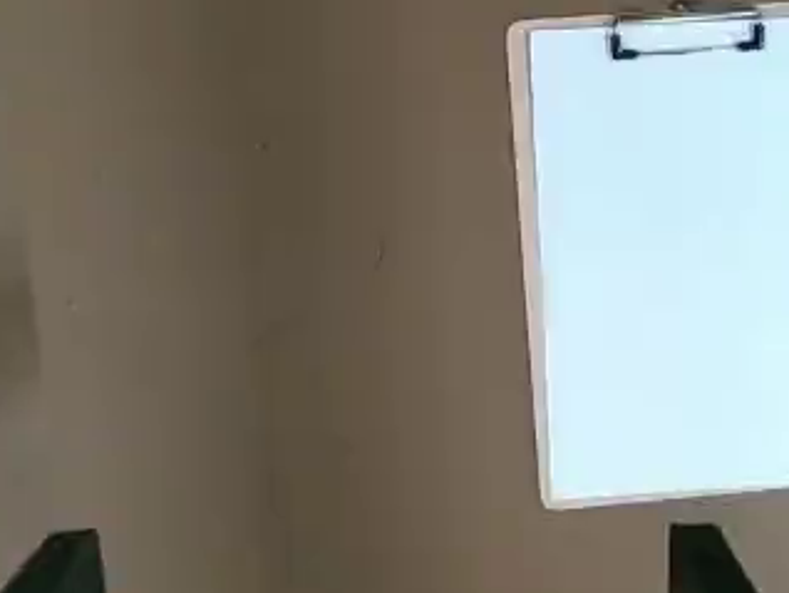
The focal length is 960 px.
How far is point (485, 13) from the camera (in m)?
0.595
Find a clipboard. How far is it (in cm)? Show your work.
Location: (688, 135)
Edge pixels: (683, 3), (718, 495)
Apparent size = √((718 − 683)² + (495 − 3)²) = 493 px
Real size ≈ 31.3 cm
Depth = focal length × real size / apparent size = 960 × 31.3 / 493 = 60.9 cm
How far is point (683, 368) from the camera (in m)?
0.608
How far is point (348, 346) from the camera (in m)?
0.603
